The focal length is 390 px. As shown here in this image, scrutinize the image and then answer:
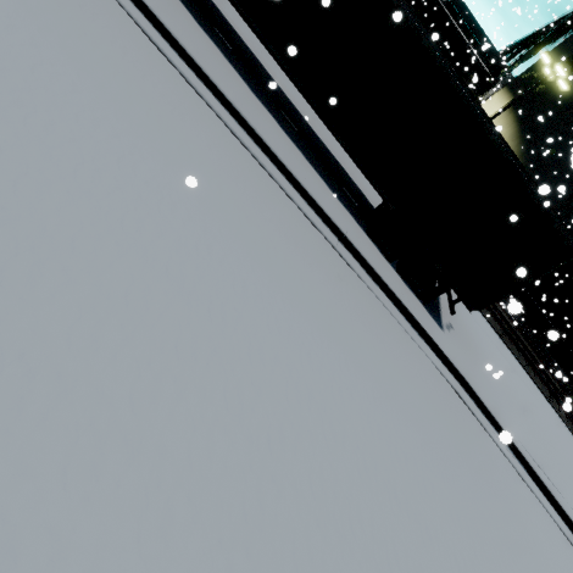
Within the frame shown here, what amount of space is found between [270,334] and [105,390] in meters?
2.12

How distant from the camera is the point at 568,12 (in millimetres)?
24681

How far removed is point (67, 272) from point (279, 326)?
2.52 m

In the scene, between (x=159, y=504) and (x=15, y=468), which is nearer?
(x=15, y=468)

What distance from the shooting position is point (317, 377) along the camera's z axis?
5115 millimetres

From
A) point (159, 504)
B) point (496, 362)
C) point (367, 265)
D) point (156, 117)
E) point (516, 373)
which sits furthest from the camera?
point (516, 373)

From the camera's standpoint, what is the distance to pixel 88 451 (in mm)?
2792

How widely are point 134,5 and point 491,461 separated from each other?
37.4 ft

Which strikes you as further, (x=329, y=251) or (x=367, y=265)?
(x=367, y=265)

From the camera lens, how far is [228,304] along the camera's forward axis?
15.1 feet

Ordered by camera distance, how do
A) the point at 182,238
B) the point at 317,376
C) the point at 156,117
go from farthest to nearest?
1. the point at 156,117
2. the point at 317,376
3. the point at 182,238

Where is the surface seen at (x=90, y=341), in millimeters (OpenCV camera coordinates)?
(-1470, 404, 3191)

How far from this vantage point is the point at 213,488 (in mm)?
3302

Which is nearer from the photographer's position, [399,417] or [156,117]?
[156,117]

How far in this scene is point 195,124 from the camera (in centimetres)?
646

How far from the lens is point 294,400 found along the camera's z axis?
4.57m

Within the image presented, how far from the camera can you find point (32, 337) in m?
2.91

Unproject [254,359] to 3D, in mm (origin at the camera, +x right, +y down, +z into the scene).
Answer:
(-331, 775, 4420)

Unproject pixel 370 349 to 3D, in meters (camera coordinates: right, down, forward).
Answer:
(1.46, 1.06, 6.73)

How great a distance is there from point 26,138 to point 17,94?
610mm

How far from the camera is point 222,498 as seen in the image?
3310mm

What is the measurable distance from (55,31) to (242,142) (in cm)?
322

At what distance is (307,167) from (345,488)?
6.70 metres
